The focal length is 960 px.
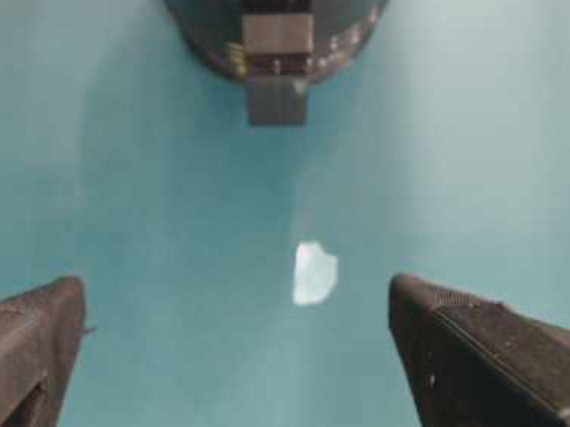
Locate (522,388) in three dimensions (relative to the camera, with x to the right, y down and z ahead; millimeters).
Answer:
(26, 19, 106)

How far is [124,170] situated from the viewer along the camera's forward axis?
0.942 feet

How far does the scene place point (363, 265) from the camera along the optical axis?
0.278 m

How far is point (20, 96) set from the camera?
29.4 centimetres

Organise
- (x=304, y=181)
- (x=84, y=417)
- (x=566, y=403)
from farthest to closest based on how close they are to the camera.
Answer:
(x=304, y=181)
(x=84, y=417)
(x=566, y=403)

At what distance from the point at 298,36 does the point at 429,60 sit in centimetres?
8.0

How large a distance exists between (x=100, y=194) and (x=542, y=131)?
0.134 metres

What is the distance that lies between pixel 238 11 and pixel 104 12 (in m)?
0.077

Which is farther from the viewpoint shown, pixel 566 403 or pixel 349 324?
pixel 349 324

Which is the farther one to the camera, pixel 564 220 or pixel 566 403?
pixel 564 220

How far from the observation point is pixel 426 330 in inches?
5.61

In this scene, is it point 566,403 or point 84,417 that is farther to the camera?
point 84,417

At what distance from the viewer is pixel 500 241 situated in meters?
0.281

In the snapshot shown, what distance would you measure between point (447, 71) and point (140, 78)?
0.094 metres

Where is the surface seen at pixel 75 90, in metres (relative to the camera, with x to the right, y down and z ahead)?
(-0.065, -0.038, 0.295)

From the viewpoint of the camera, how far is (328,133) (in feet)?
0.955

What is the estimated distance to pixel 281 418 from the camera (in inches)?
10.41

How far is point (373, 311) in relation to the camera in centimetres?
27.4

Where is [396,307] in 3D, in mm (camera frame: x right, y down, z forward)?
(19, 16, 160)

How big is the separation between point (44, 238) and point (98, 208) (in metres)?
0.018

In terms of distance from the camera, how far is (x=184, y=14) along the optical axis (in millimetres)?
268

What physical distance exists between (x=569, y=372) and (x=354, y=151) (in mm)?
184

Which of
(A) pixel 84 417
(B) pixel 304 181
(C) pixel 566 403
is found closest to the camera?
(C) pixel 566 403
